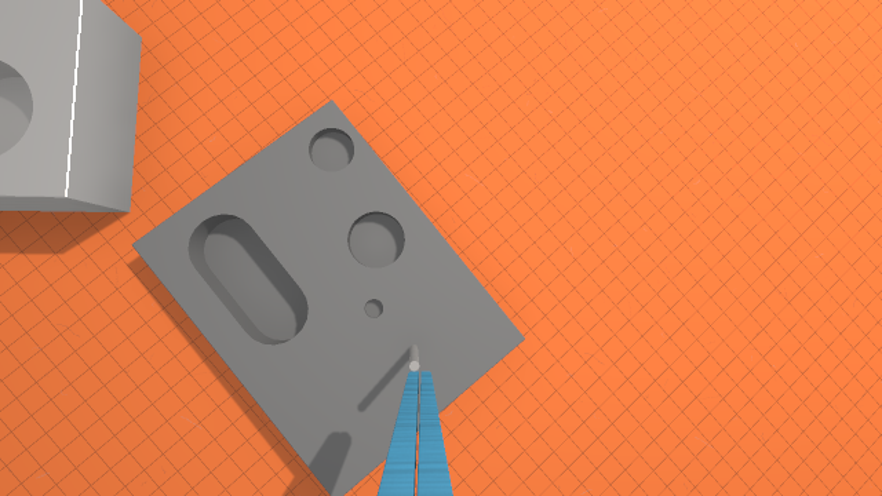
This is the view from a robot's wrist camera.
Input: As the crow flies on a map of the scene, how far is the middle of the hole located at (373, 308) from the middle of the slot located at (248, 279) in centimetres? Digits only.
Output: 7.2
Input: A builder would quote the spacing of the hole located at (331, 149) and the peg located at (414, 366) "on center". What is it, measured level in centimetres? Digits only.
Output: 12.4
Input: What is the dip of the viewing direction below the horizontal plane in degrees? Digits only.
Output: 84
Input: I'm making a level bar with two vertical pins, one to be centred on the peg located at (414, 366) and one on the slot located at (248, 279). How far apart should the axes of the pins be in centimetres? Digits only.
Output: 10.1
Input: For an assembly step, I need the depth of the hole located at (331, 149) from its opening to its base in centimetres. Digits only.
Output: 0.7
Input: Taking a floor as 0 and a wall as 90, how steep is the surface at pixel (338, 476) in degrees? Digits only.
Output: 0
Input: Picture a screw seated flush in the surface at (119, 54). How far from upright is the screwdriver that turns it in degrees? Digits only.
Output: 90
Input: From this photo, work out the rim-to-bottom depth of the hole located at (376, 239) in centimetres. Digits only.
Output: 0.9
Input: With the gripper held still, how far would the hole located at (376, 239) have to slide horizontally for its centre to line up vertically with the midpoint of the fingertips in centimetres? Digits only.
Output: 6.7
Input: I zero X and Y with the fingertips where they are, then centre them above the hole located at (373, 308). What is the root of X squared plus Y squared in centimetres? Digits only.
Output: 3.4
